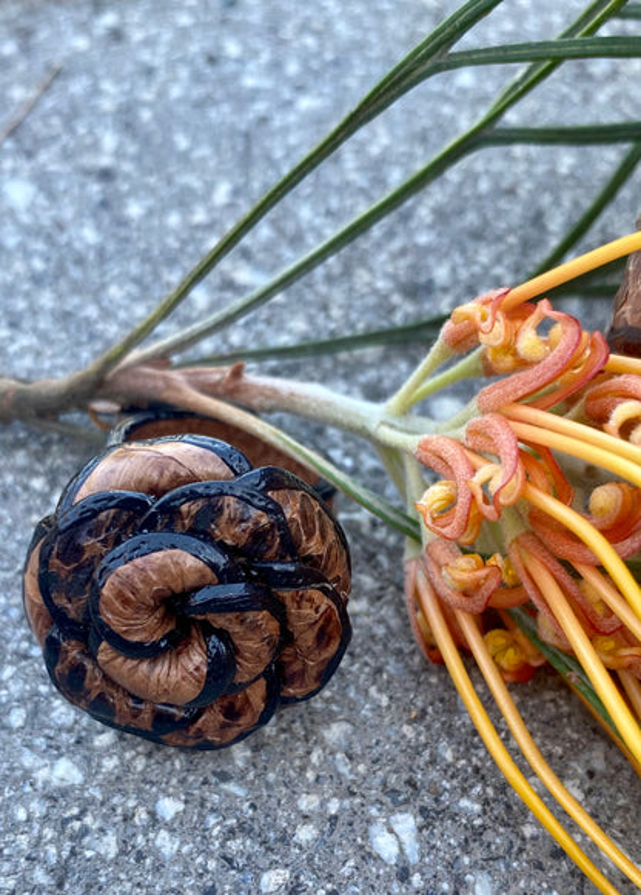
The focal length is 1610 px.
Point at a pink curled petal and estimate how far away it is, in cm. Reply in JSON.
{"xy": [536, 370], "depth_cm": 13.7}
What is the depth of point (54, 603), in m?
0.139
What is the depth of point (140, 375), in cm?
17.2
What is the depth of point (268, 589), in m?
0.138
